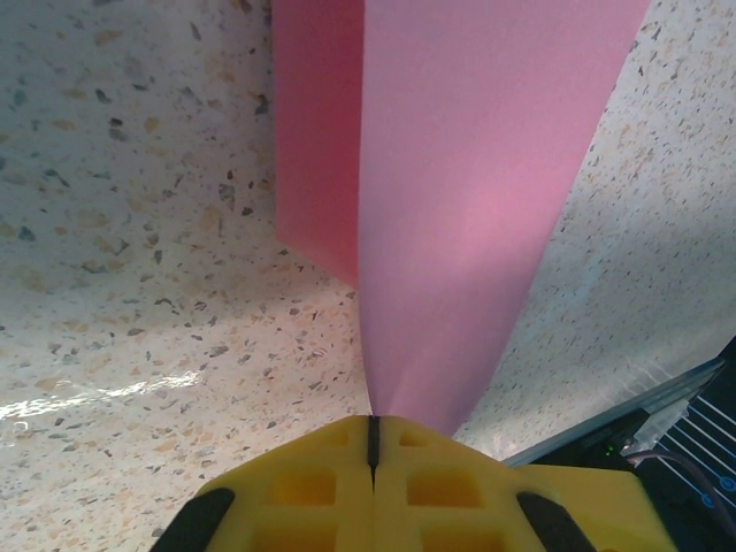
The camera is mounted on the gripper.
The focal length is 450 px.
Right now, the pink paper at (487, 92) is 7.7 centimetres from the gripper tips.
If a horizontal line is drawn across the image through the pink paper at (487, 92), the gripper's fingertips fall below it.
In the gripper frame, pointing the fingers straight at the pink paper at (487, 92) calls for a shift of 2.3 centimetres to the right and 6.4 centimetres up.
